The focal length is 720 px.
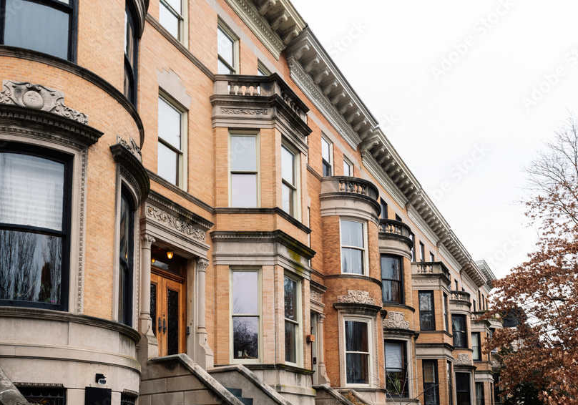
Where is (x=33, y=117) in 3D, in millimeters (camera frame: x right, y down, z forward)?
(-3864, -1281, 10862)

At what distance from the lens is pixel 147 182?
1411cm

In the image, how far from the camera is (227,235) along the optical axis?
19.4 meters

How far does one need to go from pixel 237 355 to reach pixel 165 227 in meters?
4.31

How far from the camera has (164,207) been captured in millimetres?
17035

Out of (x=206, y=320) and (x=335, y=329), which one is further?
(x=335, y=329)

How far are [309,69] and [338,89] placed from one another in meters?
2.70

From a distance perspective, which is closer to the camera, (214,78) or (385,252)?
(214,78)

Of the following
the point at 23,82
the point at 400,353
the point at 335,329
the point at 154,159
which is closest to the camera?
the point at 23,82

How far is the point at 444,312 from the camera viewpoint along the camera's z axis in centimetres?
4344

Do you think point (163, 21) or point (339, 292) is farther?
point (339, 292)

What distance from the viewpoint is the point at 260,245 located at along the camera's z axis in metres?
19.8

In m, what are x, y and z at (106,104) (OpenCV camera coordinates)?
(-3.13, -1.68, 12.38)

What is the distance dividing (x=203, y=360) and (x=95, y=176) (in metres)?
7.53

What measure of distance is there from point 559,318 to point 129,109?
21.1 meters

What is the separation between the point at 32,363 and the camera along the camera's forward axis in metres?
10.2

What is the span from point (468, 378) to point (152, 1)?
132 feet

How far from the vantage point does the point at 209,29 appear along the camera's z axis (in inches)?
826

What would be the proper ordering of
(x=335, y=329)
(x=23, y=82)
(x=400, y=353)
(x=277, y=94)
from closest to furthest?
(x=23, y=82), (x=277, y=94), (x=335, y=329), (x=400, y=353)

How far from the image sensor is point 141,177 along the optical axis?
44.9 ft

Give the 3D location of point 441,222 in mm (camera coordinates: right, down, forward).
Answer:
(10692, 1430, 51238)

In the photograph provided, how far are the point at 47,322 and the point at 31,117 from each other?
306cm

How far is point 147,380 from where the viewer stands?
14895mm
